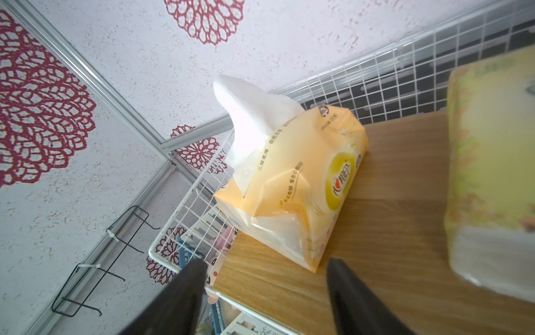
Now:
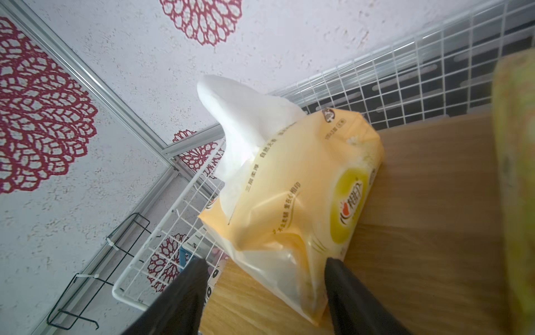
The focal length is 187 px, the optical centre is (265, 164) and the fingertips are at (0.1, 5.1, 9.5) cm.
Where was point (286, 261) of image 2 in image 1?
[291, 223]
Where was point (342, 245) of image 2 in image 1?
[335, 211]
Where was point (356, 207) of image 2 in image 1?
[346, 183]
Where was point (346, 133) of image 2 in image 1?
[338, 125]
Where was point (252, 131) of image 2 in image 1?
[261, 122]
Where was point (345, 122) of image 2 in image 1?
[337, 116]
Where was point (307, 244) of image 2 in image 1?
[308, 210]
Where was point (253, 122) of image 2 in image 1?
[261, 115]
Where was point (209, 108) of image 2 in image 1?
[223, 103]
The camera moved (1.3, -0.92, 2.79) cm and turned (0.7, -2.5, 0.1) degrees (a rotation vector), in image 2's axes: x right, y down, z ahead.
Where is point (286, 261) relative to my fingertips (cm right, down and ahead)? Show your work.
Match in image 1: (291, 223)
Lens distortion: small
With the camera's turn undone = (291, 223) rotated by (-0.7, 2.5, -0.1) degrees = (300, 226)
Parallax in y = 226 - 261 = -35 px
Pixels from centre = 226 - 164 = 62 px
Depth = (focal length × move down - pixels from centre × move ahead) / parallax = (187 × (-0.92) - 62 × 2.79) / (-35) = (-172.04 - 172.98) / (-35) = -345.02 / (-35) = 9.9 cm
Right of the camera ≈ 1.1 cm
Down from the camera ≈ 4.8 cm
Offset = (right, down, depth) - fingertips = (1.1, 4.8, 9.9) - (0.1, 5.1, 9.5) = (1.0, -0.3, 0.4) cm
Between the fingers? yes
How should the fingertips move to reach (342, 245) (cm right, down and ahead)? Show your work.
Match in image 1: (335, 211)
Lens distortion: small
With the camera's turn undone = (335, 211) rotated by (-0.7, 2.5, -0.1) degrees = (345, 214)
Parallax in y = 214 - 245 = -31 px
Pixels from centre = 214 - 164 = 50 px
Depth = (focal length × move down - pixels from centre × move ahead) / parallax = (187 × (-0.92) - 50 × 2.79) / (-31) = (-172.04 - 139.5) / (-31) = -311.54 / (-31) = 10.0 cm
Right of the camera ≈ 4.2 cm
Down from the camera ≈ 4.1 cm
Offset = (right, down, depth) - fingertips = (4.2, 4.1, 10.0) - (0.1, 5.1, 9.5) = (4.1, -1.0, 0.5) cm
Between the fingers? maybe
